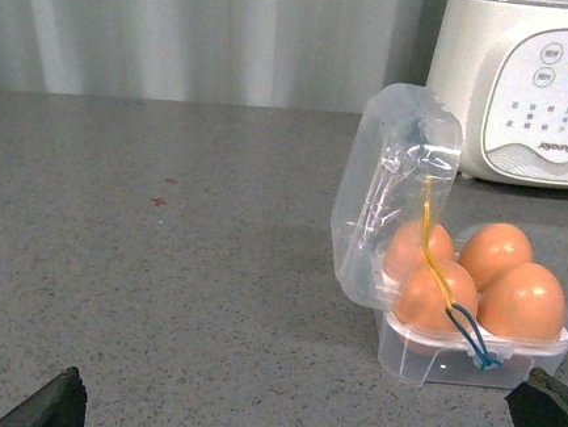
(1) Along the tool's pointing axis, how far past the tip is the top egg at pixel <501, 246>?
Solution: Something like 7.2 in.
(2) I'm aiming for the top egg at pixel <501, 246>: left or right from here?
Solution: From what I can see, right.
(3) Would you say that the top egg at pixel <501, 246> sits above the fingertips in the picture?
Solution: Yes.
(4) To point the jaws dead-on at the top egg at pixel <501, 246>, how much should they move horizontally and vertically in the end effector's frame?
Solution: Move the gripper 5.2 in to the right and 2.4 in down.
